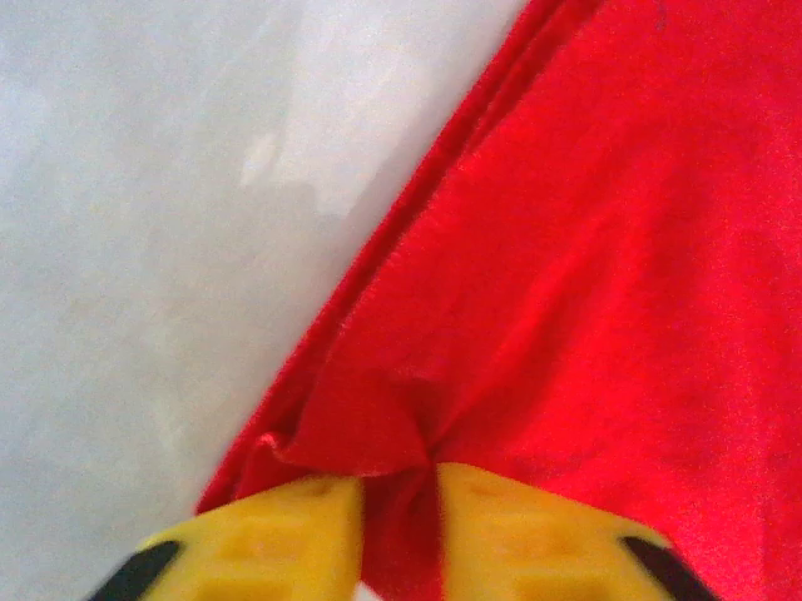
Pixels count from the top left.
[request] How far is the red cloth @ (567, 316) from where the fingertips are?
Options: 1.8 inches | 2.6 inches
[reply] 1.8 inches
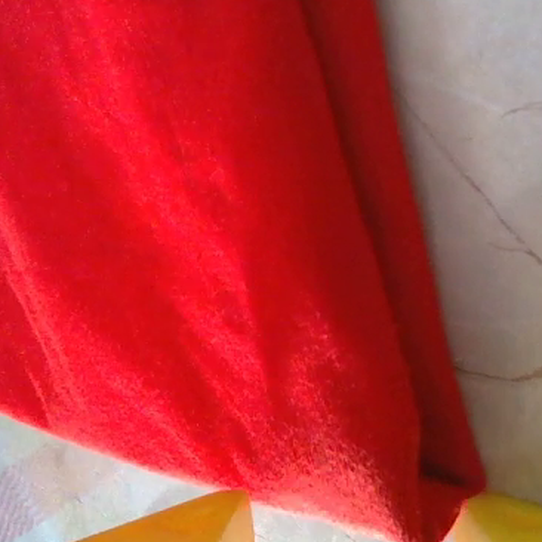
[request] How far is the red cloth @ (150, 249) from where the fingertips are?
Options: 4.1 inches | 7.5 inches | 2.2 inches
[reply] 2.2 inches
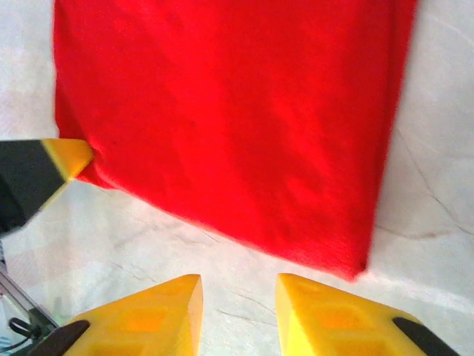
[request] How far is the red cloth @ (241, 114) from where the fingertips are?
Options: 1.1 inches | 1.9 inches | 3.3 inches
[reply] 3.3 inches
